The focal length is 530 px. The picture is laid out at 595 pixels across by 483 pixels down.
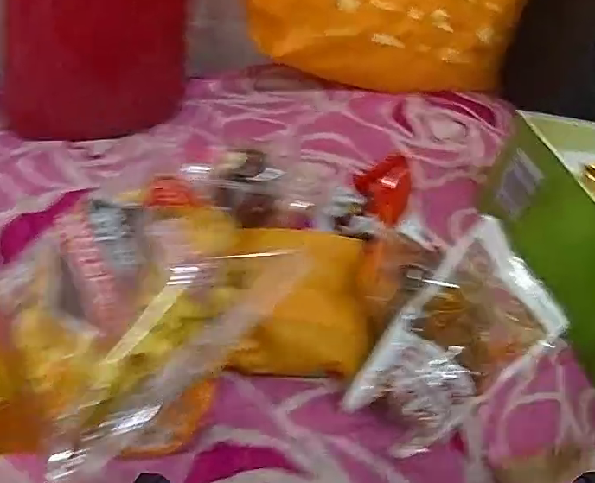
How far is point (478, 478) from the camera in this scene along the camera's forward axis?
0.19 metres

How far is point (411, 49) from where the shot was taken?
0.39 meters

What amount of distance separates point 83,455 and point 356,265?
12.5cm

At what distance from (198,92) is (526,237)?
24.9cm

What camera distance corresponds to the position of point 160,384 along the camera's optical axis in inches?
5.83

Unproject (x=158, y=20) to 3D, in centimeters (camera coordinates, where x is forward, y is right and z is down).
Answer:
(30.8, -8.9, -14.0)

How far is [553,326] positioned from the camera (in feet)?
0.69

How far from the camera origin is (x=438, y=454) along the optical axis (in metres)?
0.19

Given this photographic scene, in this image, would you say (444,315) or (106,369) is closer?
(106,369)

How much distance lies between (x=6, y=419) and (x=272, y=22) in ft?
0.91

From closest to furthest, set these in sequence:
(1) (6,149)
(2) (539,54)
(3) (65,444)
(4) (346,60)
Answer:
(3) (65,444) < (1) (6,149) < (4) (346,60) < (2) (539,54)

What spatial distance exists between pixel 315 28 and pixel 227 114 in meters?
0.08

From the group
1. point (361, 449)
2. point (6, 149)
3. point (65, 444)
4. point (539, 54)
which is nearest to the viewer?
point (65, 444)

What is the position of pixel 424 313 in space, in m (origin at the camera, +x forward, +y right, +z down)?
(0.196, 0.048, 0.027)

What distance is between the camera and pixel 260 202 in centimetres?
23.7

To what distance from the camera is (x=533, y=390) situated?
22.6 cm

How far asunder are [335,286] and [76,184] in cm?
15.7

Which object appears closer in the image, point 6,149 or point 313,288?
point 313,288

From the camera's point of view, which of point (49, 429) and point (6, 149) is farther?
point (6, 149)

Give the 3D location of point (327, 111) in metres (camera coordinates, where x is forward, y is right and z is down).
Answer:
(0.371, 0.019, -0.093)

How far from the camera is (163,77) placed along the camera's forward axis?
33.5cm

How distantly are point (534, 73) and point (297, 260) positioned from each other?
37.1cm

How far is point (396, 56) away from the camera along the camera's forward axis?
38.3 centimetres
